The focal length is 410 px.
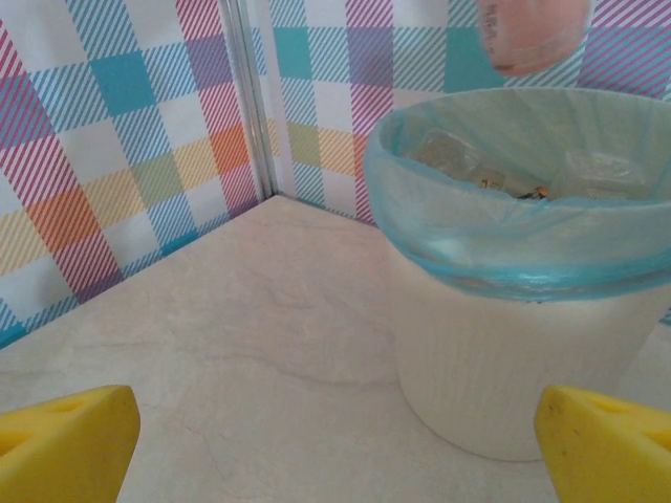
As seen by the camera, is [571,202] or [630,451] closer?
[630,451]

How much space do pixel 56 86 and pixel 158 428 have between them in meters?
0.515

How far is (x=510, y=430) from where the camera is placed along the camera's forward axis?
1.217ft

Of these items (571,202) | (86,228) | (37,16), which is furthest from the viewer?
(86,228)

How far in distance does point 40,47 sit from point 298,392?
1.962ft

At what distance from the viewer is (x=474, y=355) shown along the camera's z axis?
32.6cm

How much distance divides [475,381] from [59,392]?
0.513 metres

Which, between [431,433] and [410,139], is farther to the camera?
[431,433]

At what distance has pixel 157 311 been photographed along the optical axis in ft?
2.109

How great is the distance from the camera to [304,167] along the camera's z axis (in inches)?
35.03

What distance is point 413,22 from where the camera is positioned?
585 mm

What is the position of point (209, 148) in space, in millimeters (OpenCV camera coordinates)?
(-249, -215, 844)

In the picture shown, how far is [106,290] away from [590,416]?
2.492 feet

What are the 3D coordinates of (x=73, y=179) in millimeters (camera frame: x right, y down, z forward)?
(-418, -119, 665)

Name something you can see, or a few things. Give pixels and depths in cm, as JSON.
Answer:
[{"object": "metal corner post", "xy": [252, 100], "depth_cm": 86.2}, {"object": "cream-white bin", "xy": [503, 356], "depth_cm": 31.3}]

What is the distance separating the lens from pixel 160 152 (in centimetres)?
76.8

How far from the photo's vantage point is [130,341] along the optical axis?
59.5 cm

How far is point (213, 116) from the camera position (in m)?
0.830
